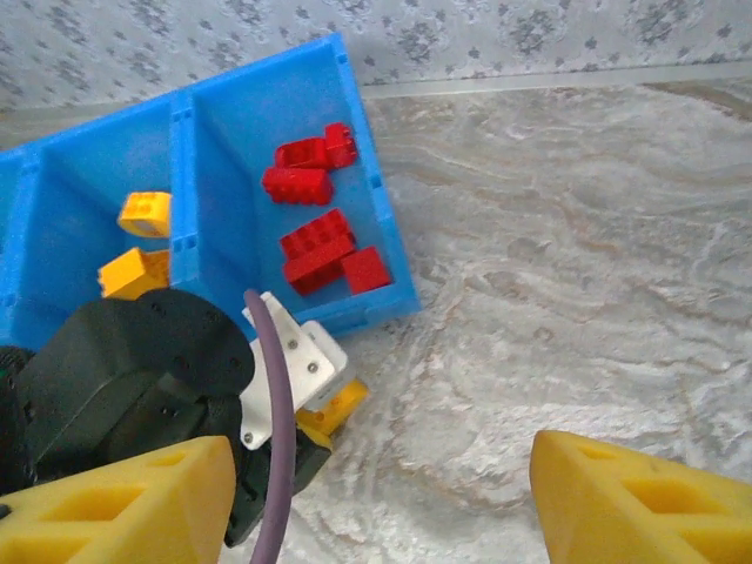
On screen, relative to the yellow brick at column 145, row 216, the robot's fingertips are lower.
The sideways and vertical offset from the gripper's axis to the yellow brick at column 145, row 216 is 230 millimeters to the left and 62 millimeters down.
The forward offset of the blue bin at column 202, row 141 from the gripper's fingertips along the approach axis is 338 millimeters.
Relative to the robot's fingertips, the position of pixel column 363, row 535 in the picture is lower.
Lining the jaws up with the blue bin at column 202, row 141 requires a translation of 150 millimeters to the left and 14 millimeters up.
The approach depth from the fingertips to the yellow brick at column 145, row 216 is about 367 millimeters.
